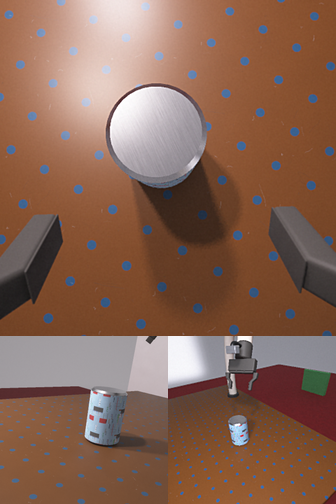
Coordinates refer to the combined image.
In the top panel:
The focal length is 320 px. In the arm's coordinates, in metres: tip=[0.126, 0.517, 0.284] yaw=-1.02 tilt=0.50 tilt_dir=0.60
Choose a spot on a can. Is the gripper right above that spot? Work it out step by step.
Can: at (156, 134)
Going straight down, the gripper lands at: (170, 208)
Error right in the picture ~ -0.007 m
Error up in the picture ~ 0.055 m
Picture right, in the arm's axes = (cos(yaw), sin(yaw)) = (cos(-1.02), sin(-1.02)) = (0.523, -0.852)
Picture up, in the arm's axes = (-sin(yaw), cos(yaw)) = (0.852, 0.523)
Move = error right * picture right + error up * picture up = -0.007 * (0.523, -0.852) + 0.055 * (0.852, 0.523) = (0.043, 0.035) m
Goal = tip + move = (0.126, 0.517) + (0.043, 0.035) = (0.169, 0.552) m
Length of the move = sqrt(0.043**2 + 0.035**2) = 0.055 m
Lined up (within 0.02 m)? 0.055 >= 0.02, so no
